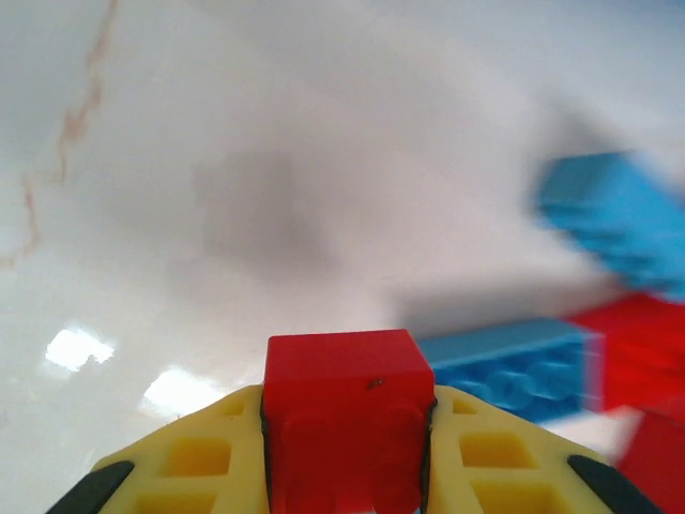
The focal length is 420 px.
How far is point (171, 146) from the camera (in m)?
0.126
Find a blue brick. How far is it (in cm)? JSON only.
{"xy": [603, 198], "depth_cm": 12.8}
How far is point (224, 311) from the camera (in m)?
0.137
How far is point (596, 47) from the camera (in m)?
0.153
